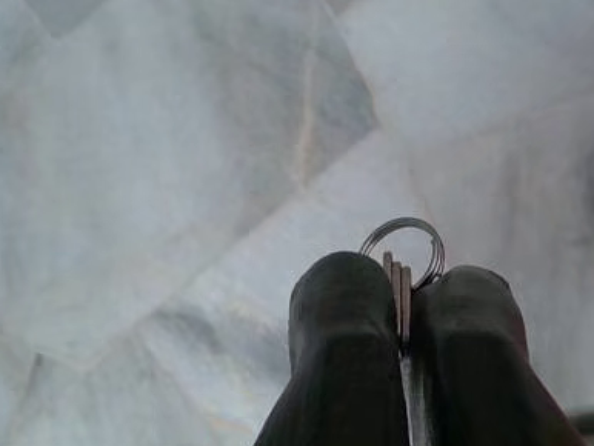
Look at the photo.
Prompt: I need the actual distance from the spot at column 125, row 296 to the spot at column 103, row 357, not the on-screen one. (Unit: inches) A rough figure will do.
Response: About 3 inches.

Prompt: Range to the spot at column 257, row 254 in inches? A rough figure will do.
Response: About 27 inches.

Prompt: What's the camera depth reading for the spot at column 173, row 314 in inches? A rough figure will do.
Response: About 28 inches.

